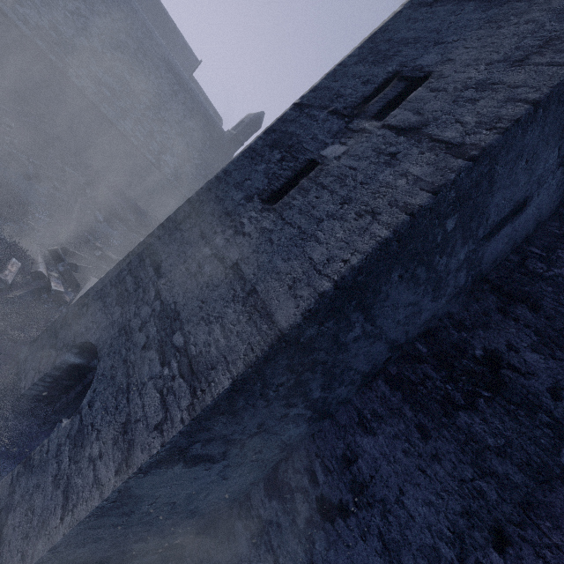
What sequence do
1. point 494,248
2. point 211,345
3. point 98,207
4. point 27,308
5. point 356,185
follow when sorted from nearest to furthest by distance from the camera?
point 211,345 < point 356,185 < point 494,248 < point 27,308 < point 98,207

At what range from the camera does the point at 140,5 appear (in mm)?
26828

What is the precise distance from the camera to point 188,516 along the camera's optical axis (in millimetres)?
3664

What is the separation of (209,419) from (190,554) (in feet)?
10.8

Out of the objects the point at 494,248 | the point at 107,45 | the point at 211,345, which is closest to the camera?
the point at 211,345

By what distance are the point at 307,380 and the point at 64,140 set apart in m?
17.5

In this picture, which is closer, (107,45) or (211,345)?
(211,345)

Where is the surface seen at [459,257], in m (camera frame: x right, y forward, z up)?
(2.16, 3.43, 0.29)

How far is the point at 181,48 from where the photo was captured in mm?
30531

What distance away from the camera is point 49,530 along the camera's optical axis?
263 cm

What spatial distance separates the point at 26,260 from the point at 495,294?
932cm

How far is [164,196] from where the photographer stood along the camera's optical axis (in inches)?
813

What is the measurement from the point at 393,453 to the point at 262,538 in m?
2.19

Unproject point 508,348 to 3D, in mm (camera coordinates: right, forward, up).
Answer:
(2954, 3686, -870)

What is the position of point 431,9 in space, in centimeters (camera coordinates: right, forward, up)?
(221, 418, 404)

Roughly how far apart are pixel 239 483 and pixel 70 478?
80.3 inches

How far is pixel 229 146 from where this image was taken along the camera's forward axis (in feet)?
86.0

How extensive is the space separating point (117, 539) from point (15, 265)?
5676 millimetres

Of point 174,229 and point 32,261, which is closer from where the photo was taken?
point 174,229

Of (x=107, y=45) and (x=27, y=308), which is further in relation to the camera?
(x=107, y=45)

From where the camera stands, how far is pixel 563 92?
102 inches

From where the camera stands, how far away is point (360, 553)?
3350 millimetres

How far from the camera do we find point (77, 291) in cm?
708
